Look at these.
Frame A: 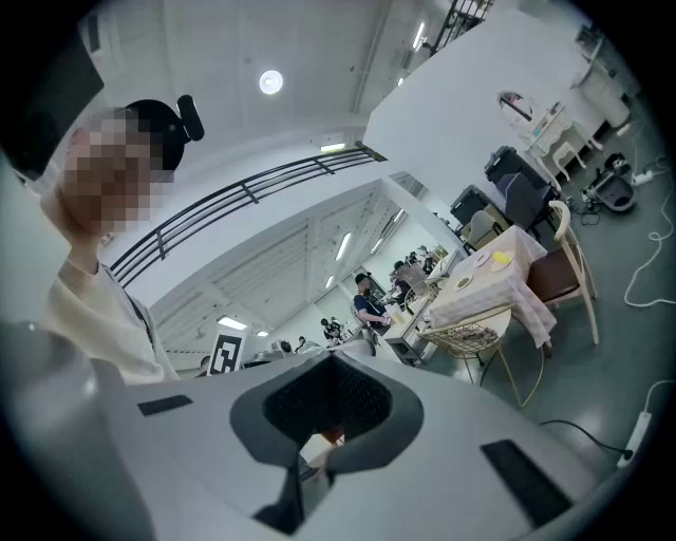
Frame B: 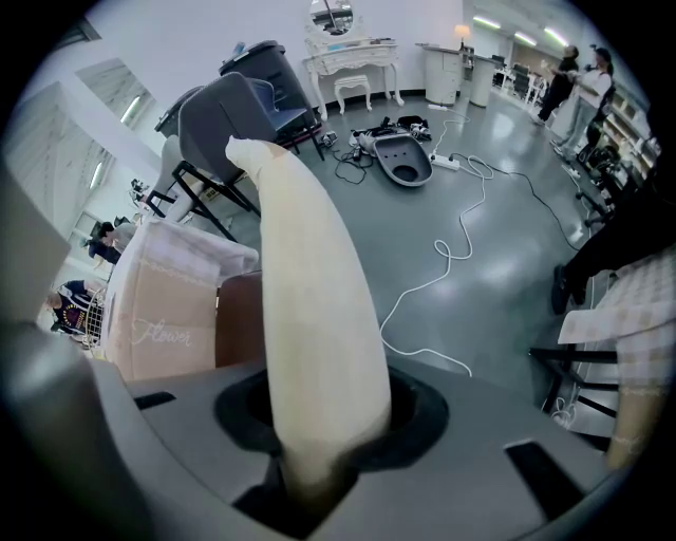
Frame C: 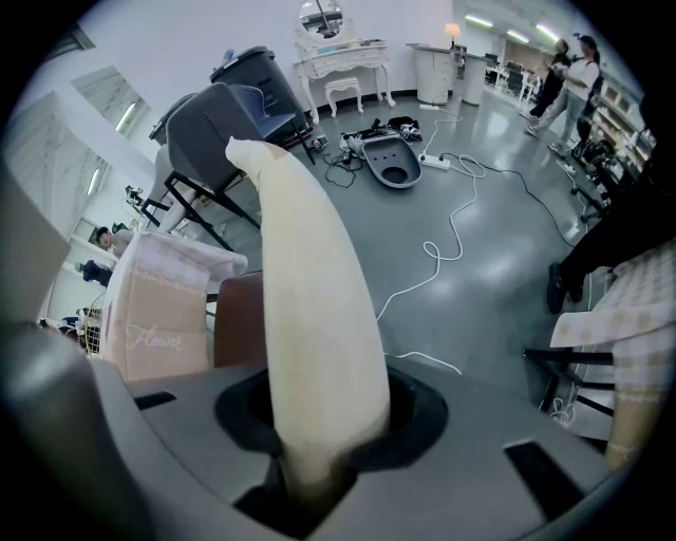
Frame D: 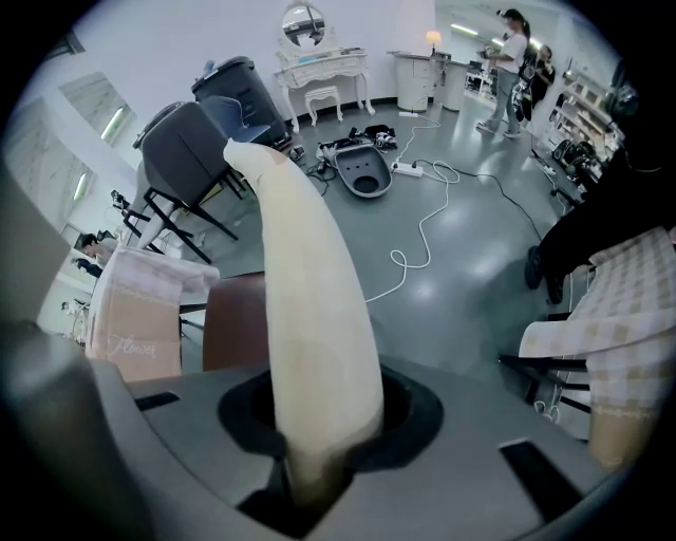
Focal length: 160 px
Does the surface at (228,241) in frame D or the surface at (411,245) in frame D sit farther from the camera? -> The surface at (228,241) in frame D.
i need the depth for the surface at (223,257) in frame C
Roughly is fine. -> Approx. 0.5 m.
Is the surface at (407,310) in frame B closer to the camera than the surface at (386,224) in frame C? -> Yes.
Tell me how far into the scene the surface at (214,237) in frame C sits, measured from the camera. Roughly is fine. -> Approx. 0.9 m.
